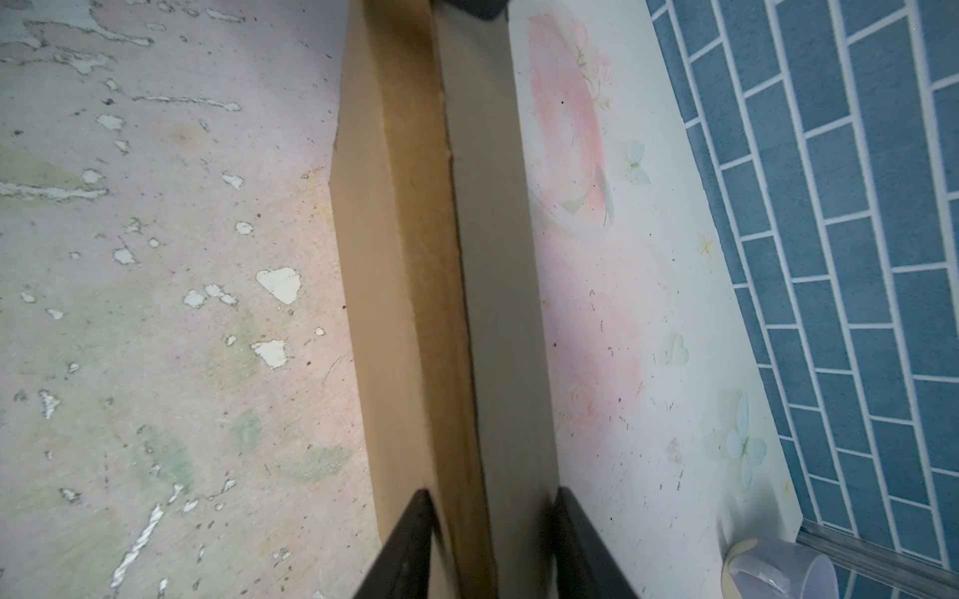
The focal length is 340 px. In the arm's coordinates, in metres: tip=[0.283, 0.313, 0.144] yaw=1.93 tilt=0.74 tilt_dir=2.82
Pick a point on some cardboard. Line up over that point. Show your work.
Cardboard: at (427, 177)
Spot straight below the gripper: (484, 506)
Error right in the picture ≈ -0.025 m
Error up in the picture ≈ 0.077 m
Picture right, in the arm's axes = (cos(yaw), sin(yaw)) = (cos(1.93), sin(1.93)) = (-0.352, 0.936)
Picture up, in the arm's axes = (-sin(yaw), cos(yaw)) = (-0.936, -0.352)
Move = error right × picture right + error up × picture up = -0.025 × (-0.352, 0.936) + 0.077 × (-0.936, -0.352) = (-0.063, -0.051) m
Goal = tip + move = (0.283, 0.313) + (-0.063, -0.051) = (0.220, 0.262) m
Distance to move = √((-0.063)² + (-0.051)²) = 0.081 m
Already lined up (within 0.02 m)? 0.081 ≥ 0.02, so no
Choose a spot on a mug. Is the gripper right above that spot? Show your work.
Mug: at (770, 568)
Spot straight below the gripper: (484, 506)
Error right in the picture ≈ 0.373 m
Error up in the picture ≈ -0.166 m
Picture right, in the arm's axes = (cos(yaw), sin(yaw)) = (cos(1.93), sin(1.93)) = (-0.352, 0.936)
Picture up, in the arm's axes = (-sin(yaw), cos(yaw)) = (-0.936, -0.352)
Move = error right × picture right + error up × picture up = 0.373 × (-0.352, 0.936) + (-0.166) × (-0.936, -0.352) = (0.024, 0.408) m
Goal = tip + move = (0.283, 0.313) + (0.024, 0.408) = (0.307, 0.721) m
Distance to move = √(0.024² + 0.408²) = 0.409 m
Lined up (within 0.02 m)? 0.409 ≥ 0.02, so no
